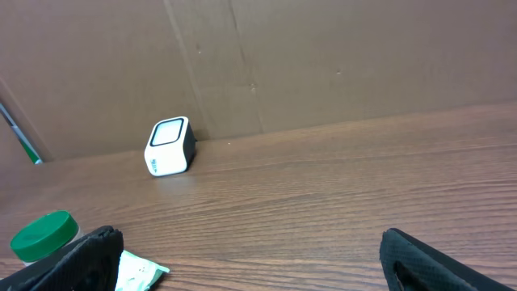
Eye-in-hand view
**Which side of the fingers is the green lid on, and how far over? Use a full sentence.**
Compared with the fingertips, the green lid sits off to the side by 25.8 centimetres left.

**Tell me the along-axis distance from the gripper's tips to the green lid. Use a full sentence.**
The approach depth from the fingertips to the green lid is about 17.1 centimetres.

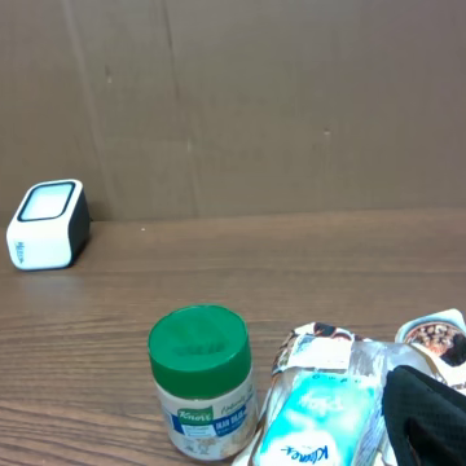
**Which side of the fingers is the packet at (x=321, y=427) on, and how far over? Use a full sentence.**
Compared with the fingertips, the packet at (x=321, y=427) sits off to the side by 7.1 centimetres right.

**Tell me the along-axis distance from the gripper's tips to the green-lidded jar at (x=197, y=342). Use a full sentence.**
The approach depth from the fingertips to the green-lidded jar is about 13.9 centimetres.

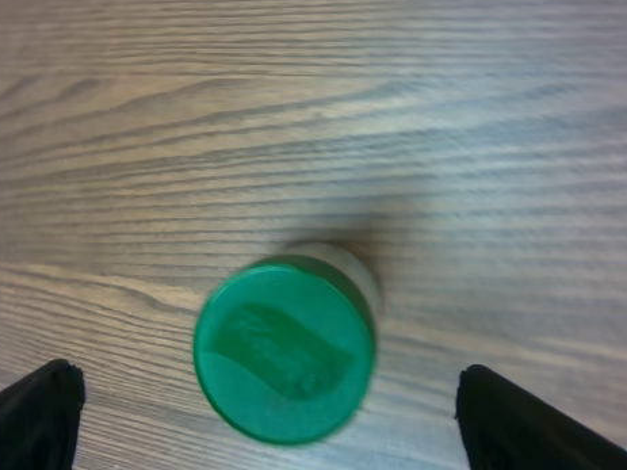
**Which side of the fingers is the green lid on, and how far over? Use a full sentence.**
Compared with the fingertips, the green lid sits off to the side by 0.2 centimetres right.

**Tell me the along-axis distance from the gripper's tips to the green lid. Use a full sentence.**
The approach depth from the fingertips to the green lid is about 4.3 centimetres.

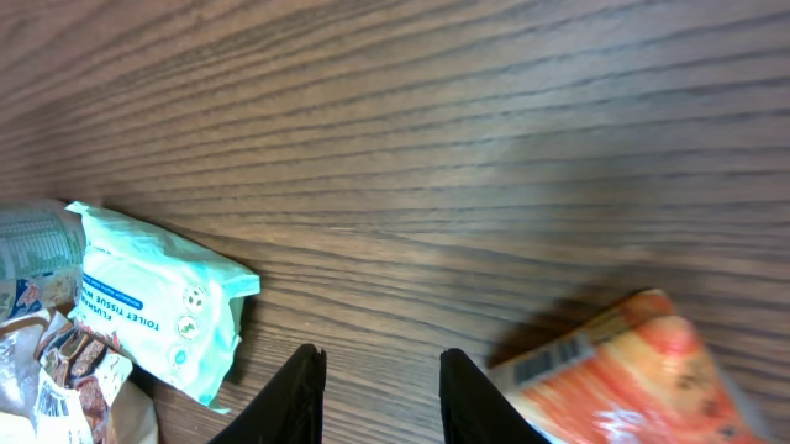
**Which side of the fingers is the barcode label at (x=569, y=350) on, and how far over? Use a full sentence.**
Compared with the fingertips, the barcode label at (x=569, y=350) sits off to the side by 6.1 centimetres right.

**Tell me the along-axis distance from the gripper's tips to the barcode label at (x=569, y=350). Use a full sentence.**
The approach depth from the fingertips to the barcode label at (x=569, y=350) is about 3.4 centimetres.

